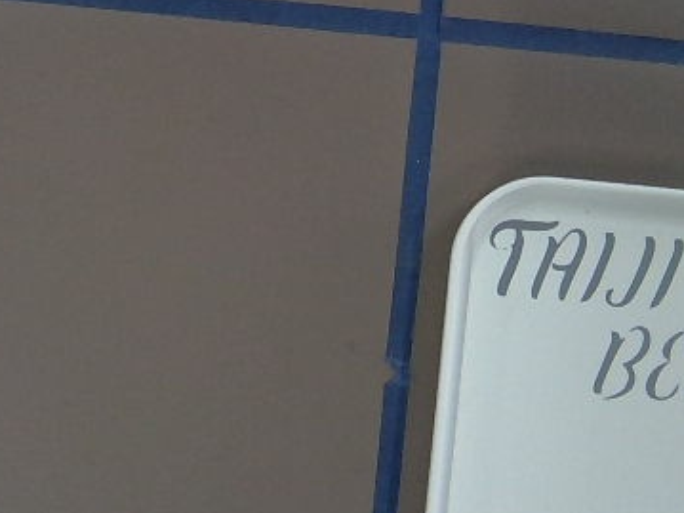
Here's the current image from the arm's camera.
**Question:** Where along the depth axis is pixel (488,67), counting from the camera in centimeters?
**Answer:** 35.5 centimeters.

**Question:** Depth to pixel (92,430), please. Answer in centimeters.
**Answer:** 34.5 centimeters.

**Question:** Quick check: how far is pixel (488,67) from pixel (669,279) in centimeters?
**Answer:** 11.2 centimeters.

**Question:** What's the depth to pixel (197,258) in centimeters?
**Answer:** 34.5 centimeters.

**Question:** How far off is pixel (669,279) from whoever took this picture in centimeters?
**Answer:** 37.1 centimeters.

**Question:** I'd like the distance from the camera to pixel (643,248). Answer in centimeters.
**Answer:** 36.8 centimeters.

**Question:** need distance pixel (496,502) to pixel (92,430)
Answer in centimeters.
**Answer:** 16.3 centimeters.

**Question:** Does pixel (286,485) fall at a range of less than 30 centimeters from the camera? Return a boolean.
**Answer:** False

